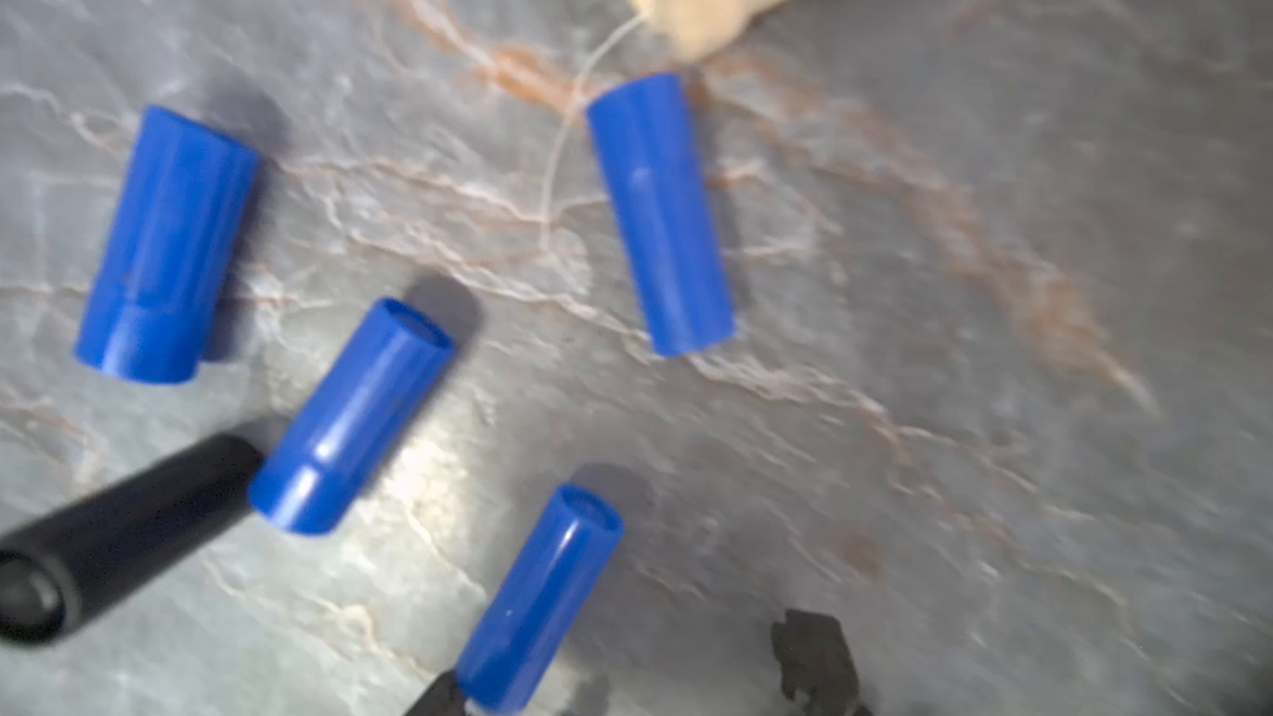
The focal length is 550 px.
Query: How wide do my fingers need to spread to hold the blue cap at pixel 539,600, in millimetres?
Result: 13
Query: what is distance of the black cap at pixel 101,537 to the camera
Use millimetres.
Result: 65
